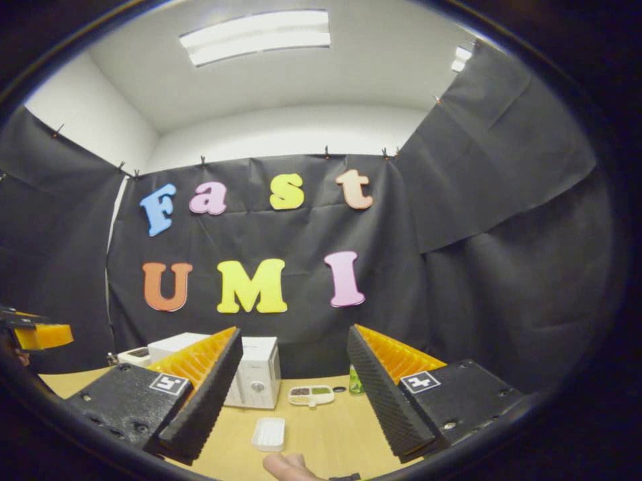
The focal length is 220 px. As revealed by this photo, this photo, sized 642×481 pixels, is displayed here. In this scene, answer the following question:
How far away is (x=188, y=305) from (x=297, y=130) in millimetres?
1800

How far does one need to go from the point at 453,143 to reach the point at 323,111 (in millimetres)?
1610

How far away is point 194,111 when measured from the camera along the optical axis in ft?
5.416

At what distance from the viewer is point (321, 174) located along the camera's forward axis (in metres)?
1.216

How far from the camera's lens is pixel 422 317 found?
926 mm

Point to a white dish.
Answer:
(269,432)

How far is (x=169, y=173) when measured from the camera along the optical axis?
108.6 cm

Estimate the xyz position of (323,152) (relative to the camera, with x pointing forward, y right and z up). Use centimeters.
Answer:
(129.1, 3.3, 64.9)

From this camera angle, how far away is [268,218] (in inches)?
42.98

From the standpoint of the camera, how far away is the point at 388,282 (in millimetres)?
1012

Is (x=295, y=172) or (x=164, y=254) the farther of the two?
(x=295, y=172)

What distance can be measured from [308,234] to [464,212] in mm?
763

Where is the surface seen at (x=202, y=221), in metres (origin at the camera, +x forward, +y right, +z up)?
(1.071, -0.666, 0.127)

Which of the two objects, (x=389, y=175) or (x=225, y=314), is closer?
(x=225, y=314)

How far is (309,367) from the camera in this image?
0.866m

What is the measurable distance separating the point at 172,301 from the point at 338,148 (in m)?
1.463

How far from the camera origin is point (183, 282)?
93.0 centimetres

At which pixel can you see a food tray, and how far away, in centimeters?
(311,395), 57.4 centimeters
